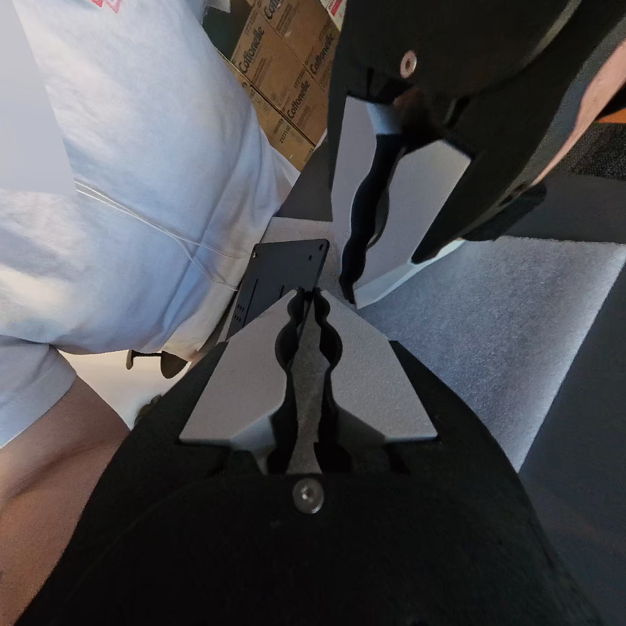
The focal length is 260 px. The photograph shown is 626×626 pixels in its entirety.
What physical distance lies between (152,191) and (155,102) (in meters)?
0.070

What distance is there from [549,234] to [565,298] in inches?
1.24

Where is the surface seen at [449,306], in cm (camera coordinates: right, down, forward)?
(7.2, -0.3, 13.8)

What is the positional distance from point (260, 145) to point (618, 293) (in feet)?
1.047

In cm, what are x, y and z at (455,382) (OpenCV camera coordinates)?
(6.9, 3.3, 12.6)

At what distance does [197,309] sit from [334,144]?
9.53 inches

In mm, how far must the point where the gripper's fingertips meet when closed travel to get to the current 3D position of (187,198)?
181

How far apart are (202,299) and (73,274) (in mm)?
110

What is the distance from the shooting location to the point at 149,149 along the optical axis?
0.737ft

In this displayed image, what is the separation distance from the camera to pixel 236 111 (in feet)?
0.869

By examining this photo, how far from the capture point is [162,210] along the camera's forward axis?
24.3cm

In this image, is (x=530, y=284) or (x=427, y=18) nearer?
(x=427, y=18)

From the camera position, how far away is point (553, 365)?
4.11 inches

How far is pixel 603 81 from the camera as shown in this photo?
0.213 ft

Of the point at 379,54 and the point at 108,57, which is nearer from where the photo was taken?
the point at 379,54

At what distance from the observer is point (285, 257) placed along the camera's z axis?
19.1cm

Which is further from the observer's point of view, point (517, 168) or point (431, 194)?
point (431, 194)

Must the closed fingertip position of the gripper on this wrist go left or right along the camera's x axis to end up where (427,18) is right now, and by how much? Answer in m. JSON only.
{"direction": "right", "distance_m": 0.033}

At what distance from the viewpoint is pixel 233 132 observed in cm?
26.4

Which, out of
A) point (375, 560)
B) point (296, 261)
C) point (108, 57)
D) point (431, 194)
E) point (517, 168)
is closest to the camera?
point (375, 560)

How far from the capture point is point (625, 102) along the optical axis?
96 mm

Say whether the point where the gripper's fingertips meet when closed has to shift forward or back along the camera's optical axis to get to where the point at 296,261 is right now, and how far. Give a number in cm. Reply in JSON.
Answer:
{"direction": "forward", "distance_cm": 2.2}

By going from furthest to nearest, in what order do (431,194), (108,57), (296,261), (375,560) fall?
1. (108,57)
2. (296,261)
3. (431,194)
4. (375,560)

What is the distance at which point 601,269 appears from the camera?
102 mm

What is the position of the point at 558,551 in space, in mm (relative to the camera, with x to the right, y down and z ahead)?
(86, 84, 92)

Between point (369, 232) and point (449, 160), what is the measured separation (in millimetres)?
60

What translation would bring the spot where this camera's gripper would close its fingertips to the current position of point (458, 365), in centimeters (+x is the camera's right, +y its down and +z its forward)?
(7.2, 3.8, -2.6)
